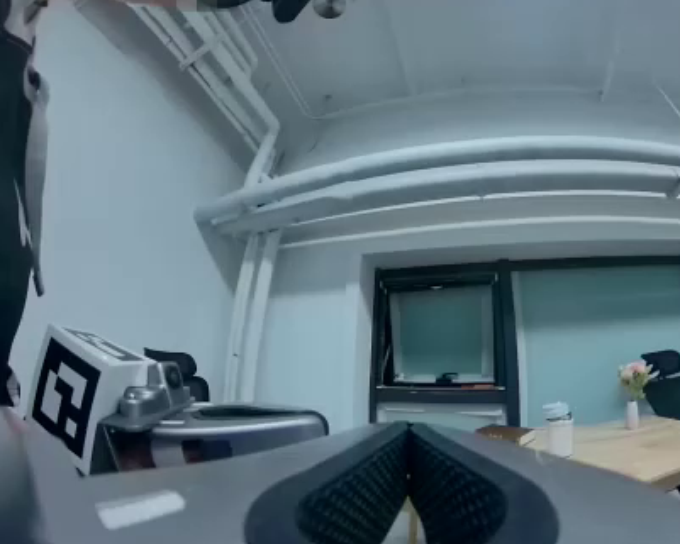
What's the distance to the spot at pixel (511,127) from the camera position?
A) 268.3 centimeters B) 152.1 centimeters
B
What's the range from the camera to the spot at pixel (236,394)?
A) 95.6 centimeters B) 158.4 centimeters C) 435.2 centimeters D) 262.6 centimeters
B
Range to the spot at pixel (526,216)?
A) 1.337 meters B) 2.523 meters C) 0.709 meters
A
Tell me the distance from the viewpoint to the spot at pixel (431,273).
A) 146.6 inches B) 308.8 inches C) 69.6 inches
C
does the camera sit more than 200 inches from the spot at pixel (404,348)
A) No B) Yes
A
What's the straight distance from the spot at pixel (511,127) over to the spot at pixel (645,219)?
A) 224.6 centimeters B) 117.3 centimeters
B
